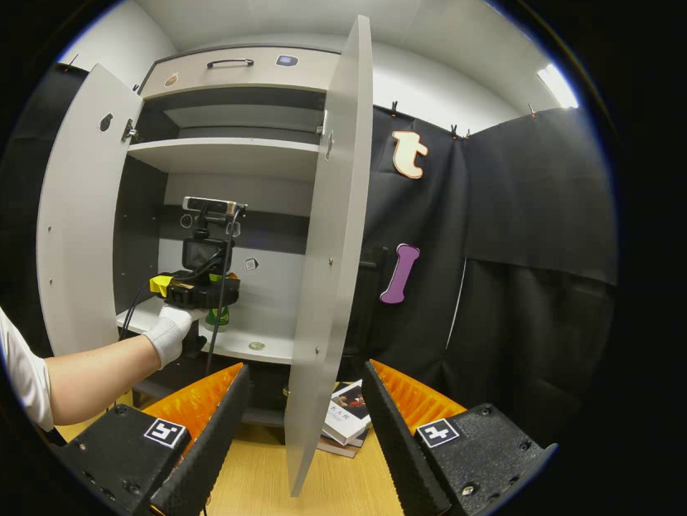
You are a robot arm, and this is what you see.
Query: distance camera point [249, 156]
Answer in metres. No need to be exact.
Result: 0.45 m
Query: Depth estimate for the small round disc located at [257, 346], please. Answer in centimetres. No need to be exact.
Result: 47 cm
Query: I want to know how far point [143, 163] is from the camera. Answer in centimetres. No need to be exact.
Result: 44 cm
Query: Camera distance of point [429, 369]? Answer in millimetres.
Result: 1244 mm
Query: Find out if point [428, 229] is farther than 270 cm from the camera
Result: No
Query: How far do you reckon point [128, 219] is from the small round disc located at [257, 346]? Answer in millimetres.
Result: 474 mm
